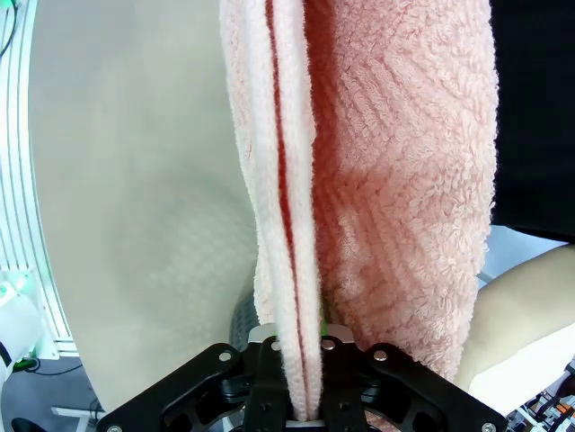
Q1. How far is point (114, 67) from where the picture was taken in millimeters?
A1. around 396 millimetres

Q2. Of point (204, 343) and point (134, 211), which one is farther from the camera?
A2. point (204, 343)

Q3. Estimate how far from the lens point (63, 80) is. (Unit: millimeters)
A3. around 378 millimetres

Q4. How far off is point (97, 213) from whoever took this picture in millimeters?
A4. around 445 millimetres

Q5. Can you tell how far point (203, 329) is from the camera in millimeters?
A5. around 537 millimetres

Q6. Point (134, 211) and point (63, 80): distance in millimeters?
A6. around 241 millimetres

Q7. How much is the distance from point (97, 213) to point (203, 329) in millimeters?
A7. around 266 millimetres

